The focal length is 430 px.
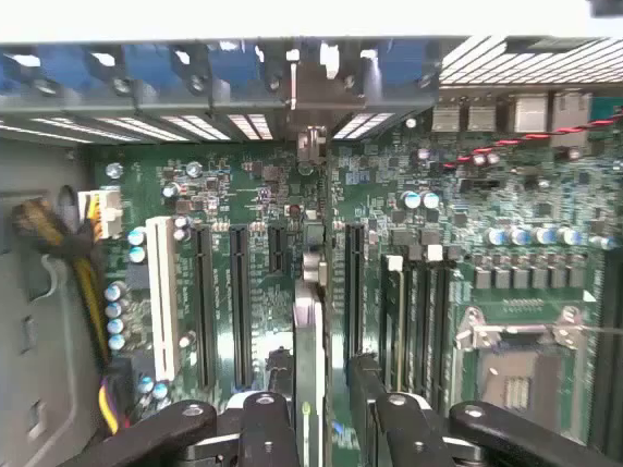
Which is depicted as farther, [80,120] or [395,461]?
[80,120]

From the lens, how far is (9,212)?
0.16m

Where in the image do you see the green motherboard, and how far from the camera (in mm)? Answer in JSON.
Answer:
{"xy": [517, 224], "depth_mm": 236}

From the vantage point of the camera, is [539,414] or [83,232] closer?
[83,232]

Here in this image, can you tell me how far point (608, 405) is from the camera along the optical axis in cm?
25.0

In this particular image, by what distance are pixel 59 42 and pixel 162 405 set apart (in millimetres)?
212

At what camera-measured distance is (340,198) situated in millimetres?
230

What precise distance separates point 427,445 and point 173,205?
0.591 ft

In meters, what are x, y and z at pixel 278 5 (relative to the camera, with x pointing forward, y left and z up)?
(0.075, 0.006, 0.040)

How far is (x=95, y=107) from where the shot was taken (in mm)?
116

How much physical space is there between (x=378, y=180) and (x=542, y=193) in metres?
0.09

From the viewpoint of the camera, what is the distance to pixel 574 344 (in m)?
0.24

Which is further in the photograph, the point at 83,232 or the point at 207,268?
the point at 207,268

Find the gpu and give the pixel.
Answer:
[308,334]

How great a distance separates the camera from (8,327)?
161 mm

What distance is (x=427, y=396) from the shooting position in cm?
24.4

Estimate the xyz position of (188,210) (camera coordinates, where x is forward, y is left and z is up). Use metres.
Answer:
(0.225, 0.065, 0.012)

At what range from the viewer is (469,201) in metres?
0.23

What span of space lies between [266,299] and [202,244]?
46mm
